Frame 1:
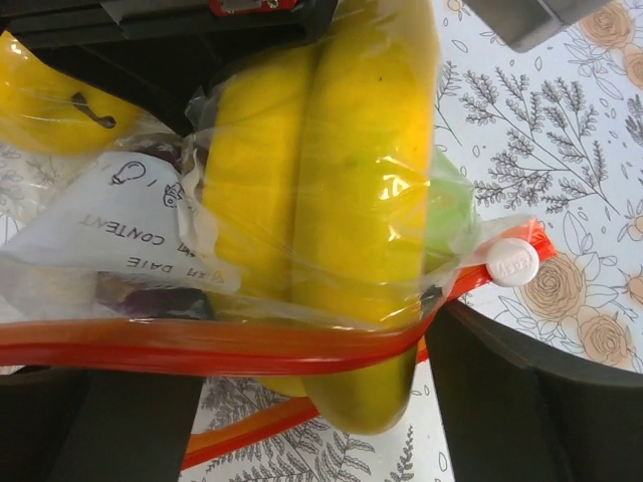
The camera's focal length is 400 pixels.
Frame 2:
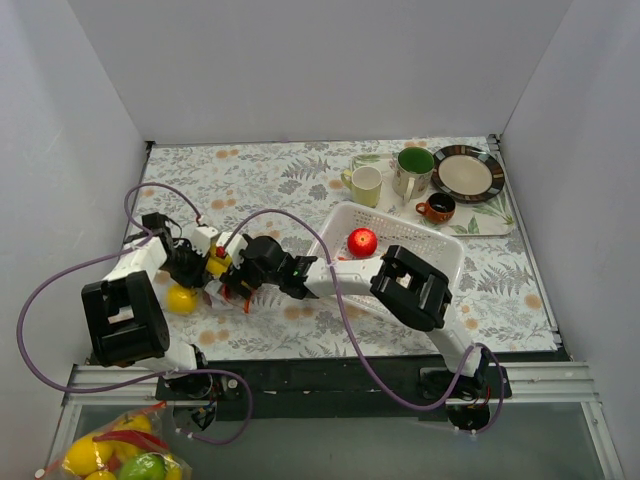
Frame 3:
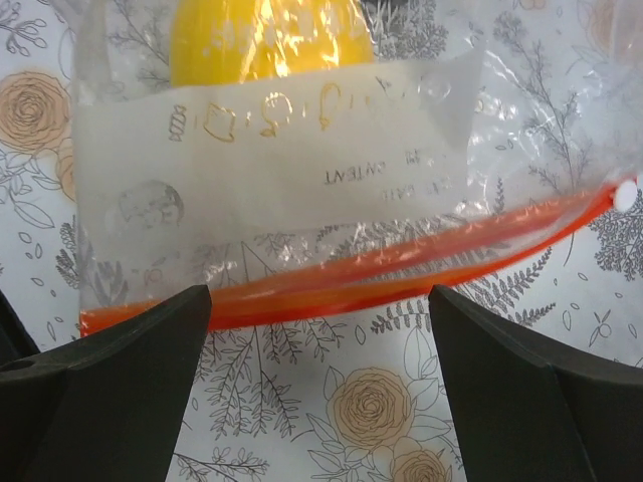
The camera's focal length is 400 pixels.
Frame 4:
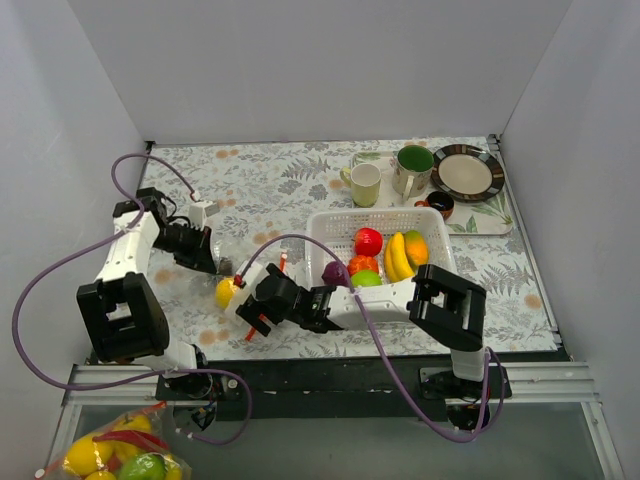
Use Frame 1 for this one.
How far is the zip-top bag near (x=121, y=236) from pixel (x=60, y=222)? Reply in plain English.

About 2.1 centimetres.

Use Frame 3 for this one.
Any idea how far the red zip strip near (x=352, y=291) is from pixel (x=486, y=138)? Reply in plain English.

I'd say 10.4 centimetres.

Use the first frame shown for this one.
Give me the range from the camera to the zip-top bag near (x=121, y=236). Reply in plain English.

Depth: 12.6 centimetres.

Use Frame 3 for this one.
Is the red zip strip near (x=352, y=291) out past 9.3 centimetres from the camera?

Yes

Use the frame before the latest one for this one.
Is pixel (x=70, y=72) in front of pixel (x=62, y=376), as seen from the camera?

No

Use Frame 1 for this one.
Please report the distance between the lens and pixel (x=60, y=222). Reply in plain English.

It's about 12.8 centimetres away.

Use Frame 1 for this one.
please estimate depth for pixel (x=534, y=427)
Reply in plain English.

About 6.9 centimetres.

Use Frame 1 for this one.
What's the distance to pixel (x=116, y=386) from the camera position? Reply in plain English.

It's about 7.7 centimetres away.

